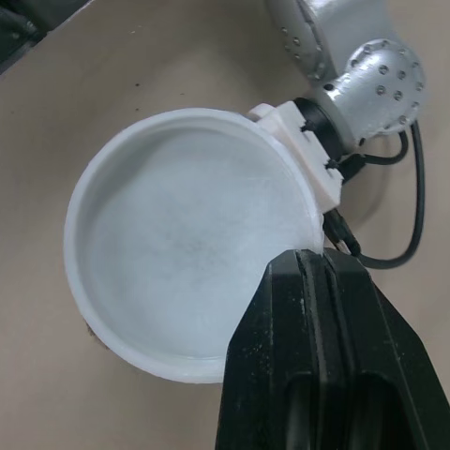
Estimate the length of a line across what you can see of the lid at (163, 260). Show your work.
True size ≈ 6.9 cm
Edges: (102, 341), (263, 131)
Size in pixels = √((263 − 102)² + (341 − 131)²) = 265 px
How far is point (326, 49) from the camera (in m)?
0.192
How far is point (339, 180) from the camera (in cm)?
19.0
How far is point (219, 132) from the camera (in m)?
0.101
